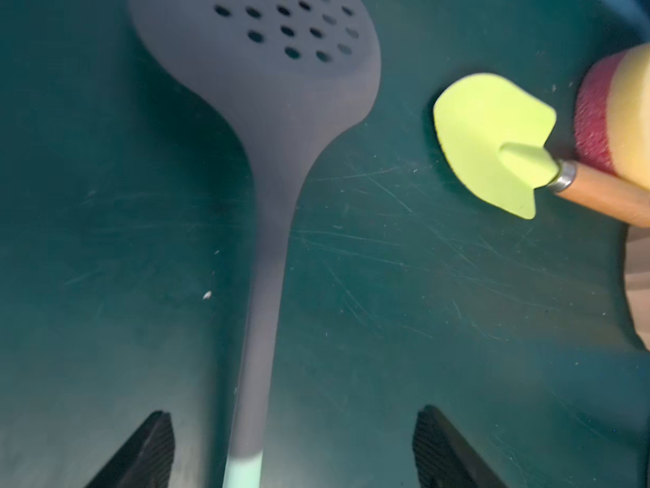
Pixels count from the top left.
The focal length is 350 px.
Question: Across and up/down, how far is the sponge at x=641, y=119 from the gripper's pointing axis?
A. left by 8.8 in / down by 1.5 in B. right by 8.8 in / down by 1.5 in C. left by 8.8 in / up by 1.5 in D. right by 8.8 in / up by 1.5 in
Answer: D.

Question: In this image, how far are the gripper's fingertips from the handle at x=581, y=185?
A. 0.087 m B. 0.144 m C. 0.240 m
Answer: C.

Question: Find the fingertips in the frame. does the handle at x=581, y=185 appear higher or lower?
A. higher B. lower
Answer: A.

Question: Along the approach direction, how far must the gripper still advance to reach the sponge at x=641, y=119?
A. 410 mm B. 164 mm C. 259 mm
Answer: B.

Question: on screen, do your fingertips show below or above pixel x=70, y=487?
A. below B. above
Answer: B.

